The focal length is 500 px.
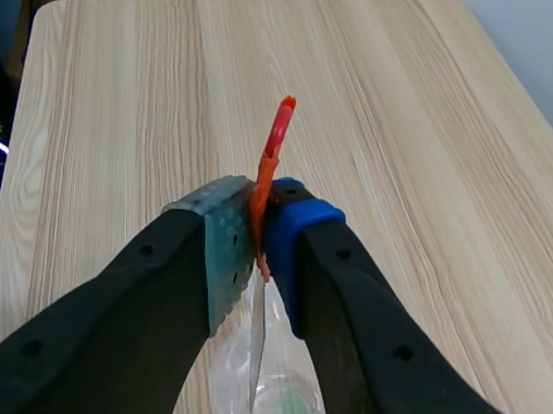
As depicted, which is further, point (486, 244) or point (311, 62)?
point (311, 62)

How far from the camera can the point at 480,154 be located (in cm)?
52.9

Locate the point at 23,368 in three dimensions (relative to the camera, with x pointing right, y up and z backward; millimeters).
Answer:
(-31, -20, -63)

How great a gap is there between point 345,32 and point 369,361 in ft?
2.08

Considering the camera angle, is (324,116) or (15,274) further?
(324,116)

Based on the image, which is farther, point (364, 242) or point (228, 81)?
point (228, 81)

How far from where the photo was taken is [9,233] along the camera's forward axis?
0.44 m

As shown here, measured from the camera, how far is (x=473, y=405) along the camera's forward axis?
5.7 cm

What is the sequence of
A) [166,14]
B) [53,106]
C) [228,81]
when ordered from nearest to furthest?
[53,106] → [228,81] → [166,14]

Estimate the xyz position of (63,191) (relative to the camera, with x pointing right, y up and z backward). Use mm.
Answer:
(-197, 15, -467)

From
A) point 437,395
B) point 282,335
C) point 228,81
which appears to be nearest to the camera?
point 437,395

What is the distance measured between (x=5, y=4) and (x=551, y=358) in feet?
3.50

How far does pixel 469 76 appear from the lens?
0.60 meters

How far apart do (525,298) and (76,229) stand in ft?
1.33

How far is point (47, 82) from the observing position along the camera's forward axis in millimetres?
548

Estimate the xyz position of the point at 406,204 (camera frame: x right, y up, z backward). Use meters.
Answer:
(0.129, 0.003, -0.483)

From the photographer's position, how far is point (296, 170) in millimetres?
498

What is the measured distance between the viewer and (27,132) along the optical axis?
0.51m

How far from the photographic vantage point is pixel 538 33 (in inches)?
27.42

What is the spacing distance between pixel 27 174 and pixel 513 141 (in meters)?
0.51

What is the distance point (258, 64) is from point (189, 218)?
51.7 centimetres

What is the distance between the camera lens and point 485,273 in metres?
0.44

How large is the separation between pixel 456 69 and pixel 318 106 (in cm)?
20.0
